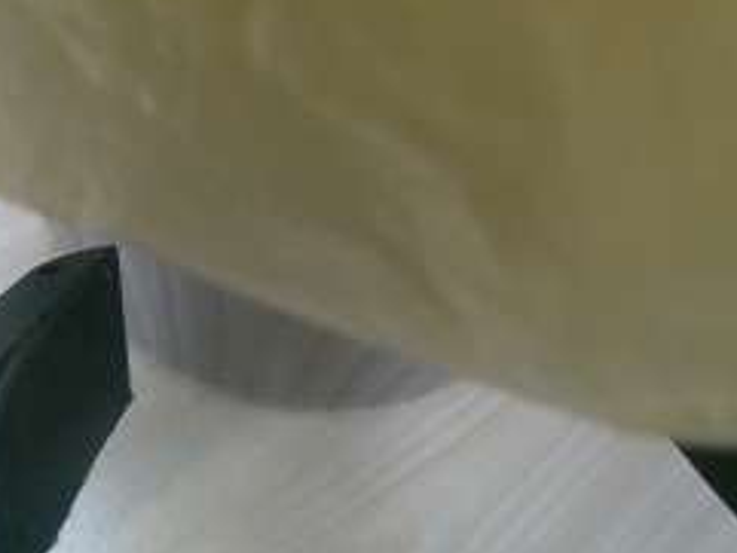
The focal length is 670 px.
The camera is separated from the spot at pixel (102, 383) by 90mm.
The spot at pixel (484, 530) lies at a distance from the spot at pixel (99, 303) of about 130mm.
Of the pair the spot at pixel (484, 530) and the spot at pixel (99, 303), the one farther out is the spot at pixel (484, 530).
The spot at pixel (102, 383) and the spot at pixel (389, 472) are 107mm apart.
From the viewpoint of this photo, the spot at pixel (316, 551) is 167mm away.
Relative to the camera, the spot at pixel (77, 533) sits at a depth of 155mm.
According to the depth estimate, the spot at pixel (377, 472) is 180mm from the camera.
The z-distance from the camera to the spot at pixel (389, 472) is 181mm.
